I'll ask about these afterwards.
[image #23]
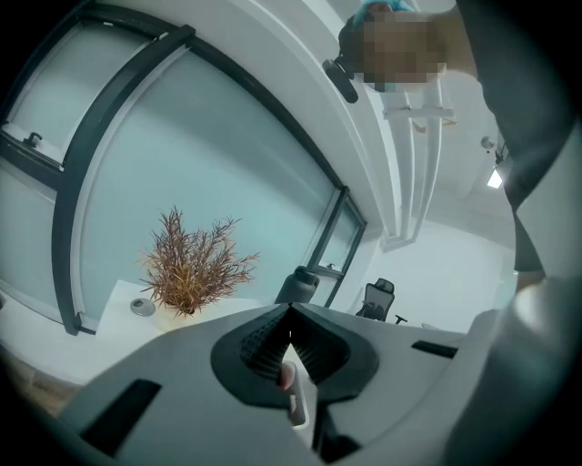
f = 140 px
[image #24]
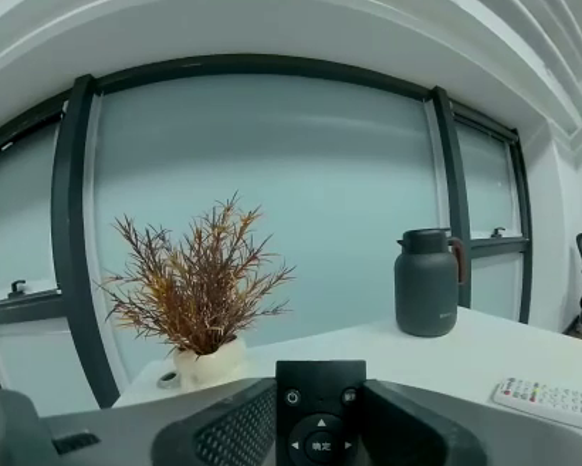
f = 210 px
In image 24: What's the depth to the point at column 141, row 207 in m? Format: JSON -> {"value_m": 0.75}
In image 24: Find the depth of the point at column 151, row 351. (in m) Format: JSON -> {"value_m": 0.69}
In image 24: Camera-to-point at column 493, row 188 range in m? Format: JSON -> {"value_m": 1.07}
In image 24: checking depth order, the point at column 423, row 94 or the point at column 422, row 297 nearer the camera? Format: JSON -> {"value": "point at column 422, row 297"}
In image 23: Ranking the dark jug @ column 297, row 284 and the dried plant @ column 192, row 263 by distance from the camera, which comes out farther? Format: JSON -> {"value": "dark jug"}
